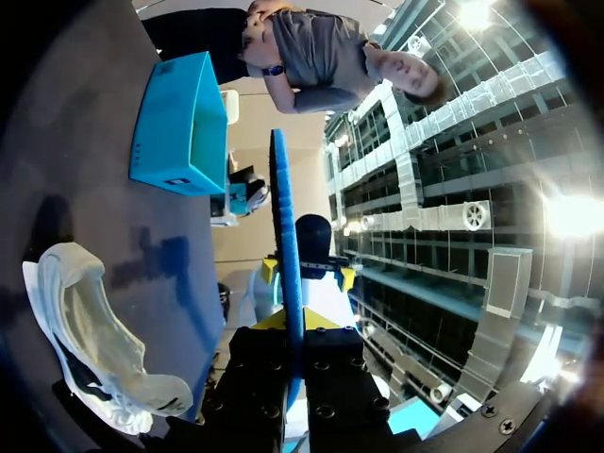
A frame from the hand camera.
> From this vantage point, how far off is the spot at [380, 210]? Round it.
17ft
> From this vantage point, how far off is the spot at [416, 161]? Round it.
12ft
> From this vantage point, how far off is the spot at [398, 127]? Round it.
12ft
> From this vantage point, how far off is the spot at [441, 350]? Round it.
10ft
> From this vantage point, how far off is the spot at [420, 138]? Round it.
10ft
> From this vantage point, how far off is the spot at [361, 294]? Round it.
21ft
